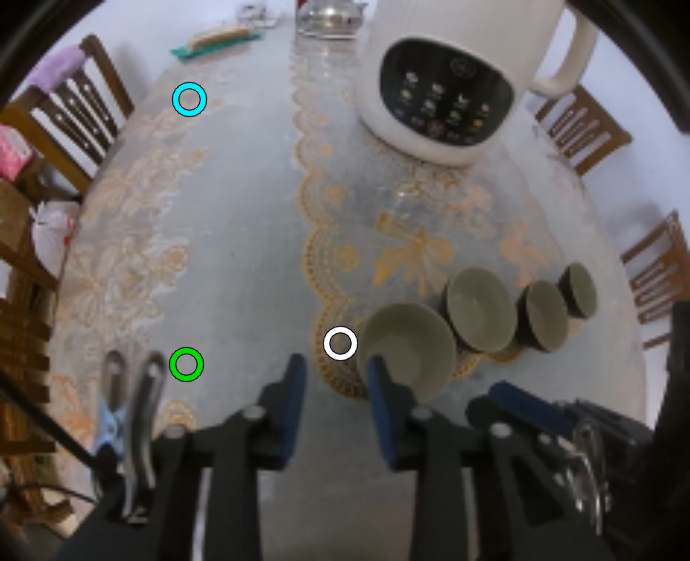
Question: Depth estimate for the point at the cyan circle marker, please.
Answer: about 25.3 cm

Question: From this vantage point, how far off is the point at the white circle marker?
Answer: about 16.7 cm

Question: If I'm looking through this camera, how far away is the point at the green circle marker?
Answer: about 15.0 cm

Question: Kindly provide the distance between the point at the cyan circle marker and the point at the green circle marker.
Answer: about 35.2 cm

